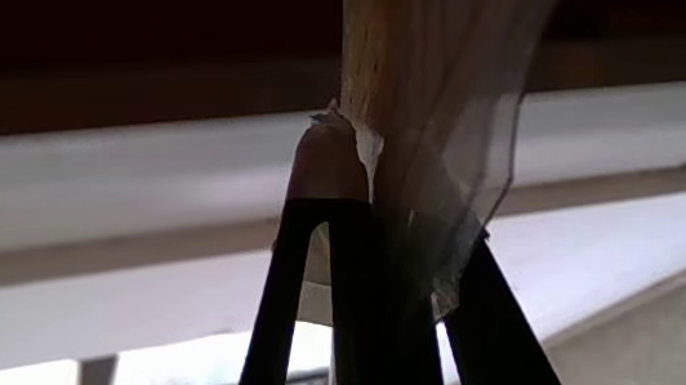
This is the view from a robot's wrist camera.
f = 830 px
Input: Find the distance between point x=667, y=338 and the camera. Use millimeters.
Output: 1987
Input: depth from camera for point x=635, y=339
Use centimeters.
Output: 208.4
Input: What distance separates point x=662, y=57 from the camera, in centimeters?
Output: 29.1
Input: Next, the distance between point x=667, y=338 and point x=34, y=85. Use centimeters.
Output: 198.3
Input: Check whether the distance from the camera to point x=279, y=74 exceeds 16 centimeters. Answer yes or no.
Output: yes
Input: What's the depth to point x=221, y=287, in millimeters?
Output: 1080
